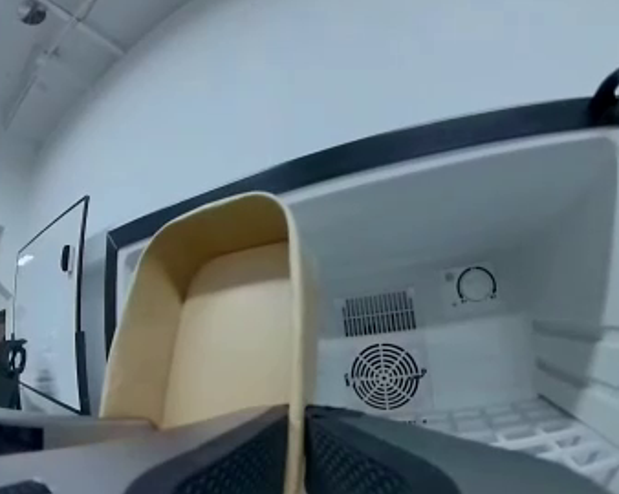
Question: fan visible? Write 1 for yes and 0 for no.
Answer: 1

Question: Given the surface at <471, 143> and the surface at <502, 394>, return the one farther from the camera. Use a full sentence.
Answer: Of the pair the surface at <471, 143> and the surface at <502, 394>, the one farther out is the surface at <502, 394>.

